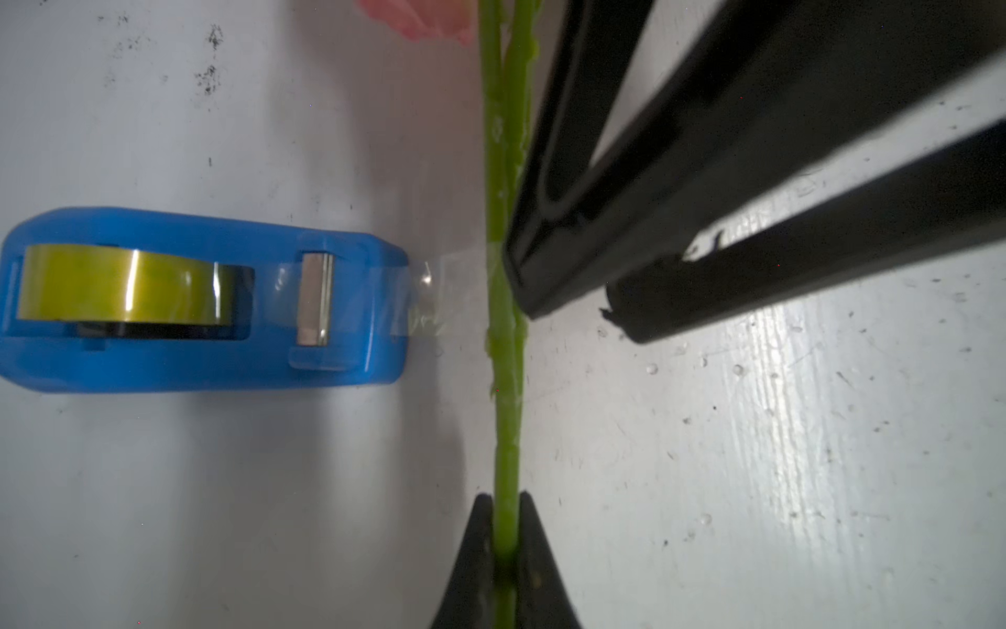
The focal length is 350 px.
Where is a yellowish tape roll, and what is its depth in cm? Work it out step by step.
Location: (81, 282)
Endpoints: (125, 321), (128, 249)
Size in pixels = √((128 − 125)² + (321 − 249)²) = 72 px
Real size ≈ 1.8 cm
Depth = focal length × real size / size in pixels = 350 × 1.8 / 72 = 8.8 cm
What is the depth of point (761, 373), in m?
0.125
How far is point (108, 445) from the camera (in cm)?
15.2
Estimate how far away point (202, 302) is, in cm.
10.7
